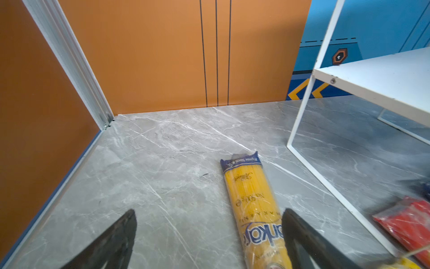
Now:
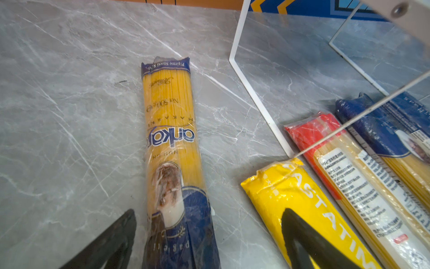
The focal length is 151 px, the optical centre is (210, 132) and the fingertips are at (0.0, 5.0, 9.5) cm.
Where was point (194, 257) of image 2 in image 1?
out of view
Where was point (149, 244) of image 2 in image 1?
out of view
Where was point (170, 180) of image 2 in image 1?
out of view
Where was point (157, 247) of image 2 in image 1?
out of view
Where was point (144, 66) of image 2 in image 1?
[224, 162]
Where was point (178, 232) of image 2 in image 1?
out of view
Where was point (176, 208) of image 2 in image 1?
out of view
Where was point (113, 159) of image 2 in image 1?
[212, 254]
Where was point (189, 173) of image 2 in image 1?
out of view
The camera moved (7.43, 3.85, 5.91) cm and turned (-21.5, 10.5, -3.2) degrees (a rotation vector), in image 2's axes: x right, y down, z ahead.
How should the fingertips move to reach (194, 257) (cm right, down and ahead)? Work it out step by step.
Same point in image 1: out of view, so can't triangulate
Estimated depth ~ 12.1 cm
Right of the camera ~ -1.3 cm
Down from the camera ~ 9.4 cm
Offset = (right, down, depth) - fingertips = (-1.3, 9.4, 12.1) - (0.0, 5.0, 9.5) = (-1.3, 4.4, 2.6) cm
Would closing now pinch that exact spot? no
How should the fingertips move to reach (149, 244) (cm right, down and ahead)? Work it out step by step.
Same point in image 1: out of view, so can't triangulate
Estimated depth ~ 13.0 cm
Right of the camera ~ -5.3 cm
Down from the camera ~ 9.1 cm
Offset = (right, down, depth) - fingertips = (-5.3, 9.1, 13.0) - (0.0, 5.0, 9.5) = (-5.3, 4.1, 3.5) cm
Would closing now pinch that exact spot? no
